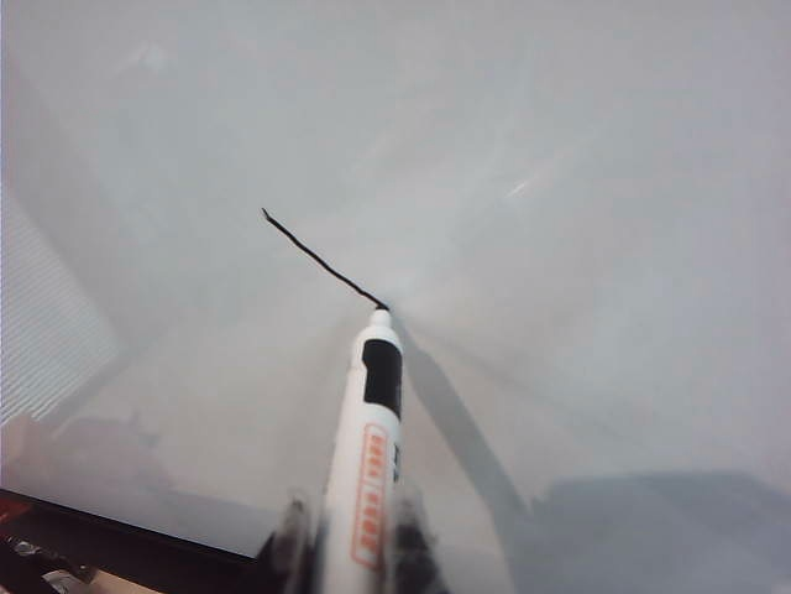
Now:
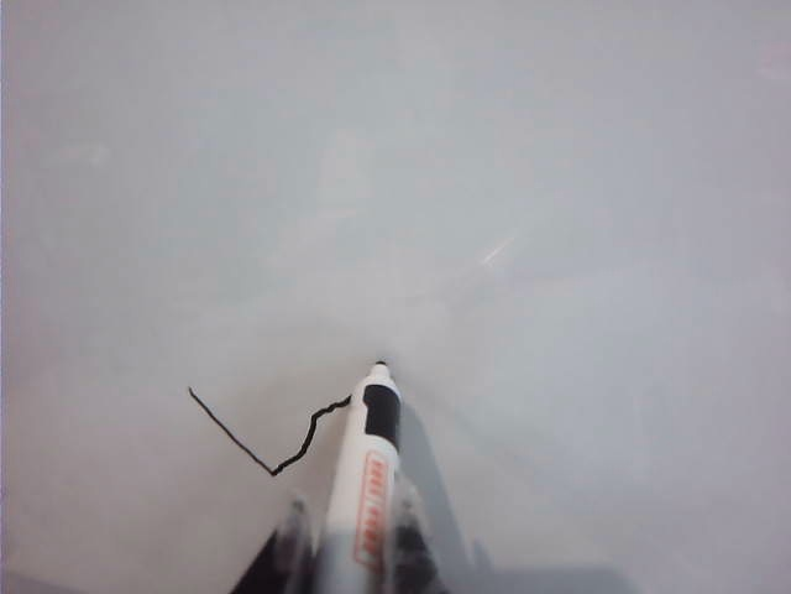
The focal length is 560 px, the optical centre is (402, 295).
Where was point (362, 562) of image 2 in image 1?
moved
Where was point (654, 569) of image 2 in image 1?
out of view
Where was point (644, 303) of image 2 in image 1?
out of view
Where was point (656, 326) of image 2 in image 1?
out of view
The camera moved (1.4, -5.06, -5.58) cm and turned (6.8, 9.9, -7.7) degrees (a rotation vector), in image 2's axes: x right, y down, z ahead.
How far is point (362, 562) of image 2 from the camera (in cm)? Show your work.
Same point in image 1: it moved, so can't triangulate
Estimated depth ~ 9.0 cm
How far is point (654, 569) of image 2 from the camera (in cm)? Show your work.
Same point in image 1: out of view, so can't triangulate
Estimated depth ~ 17.4 cm
